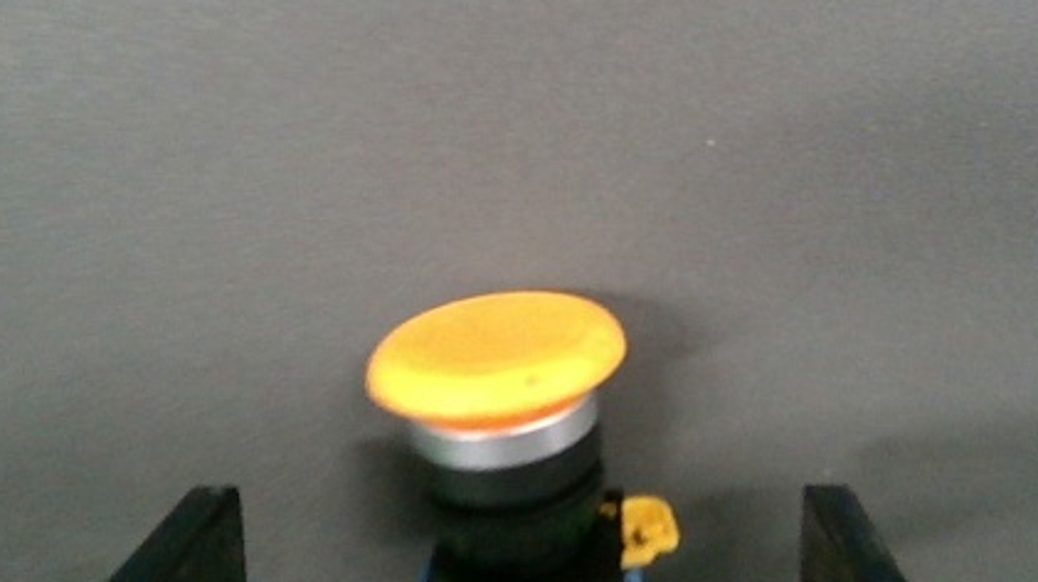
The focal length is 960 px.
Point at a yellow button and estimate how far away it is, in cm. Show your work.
Position in the image: (486, 363)
Edges: (371, 360), (622, 360)
Size in pixels = 622 - 371 = 251 px
Actual size ≈ 3.8 cm
Distance = focal length · actual size / size in pixels = 960 · 3.8 / 251 = 14.5 cm
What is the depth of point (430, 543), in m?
0.172
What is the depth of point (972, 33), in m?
0.154
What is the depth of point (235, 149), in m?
0.161
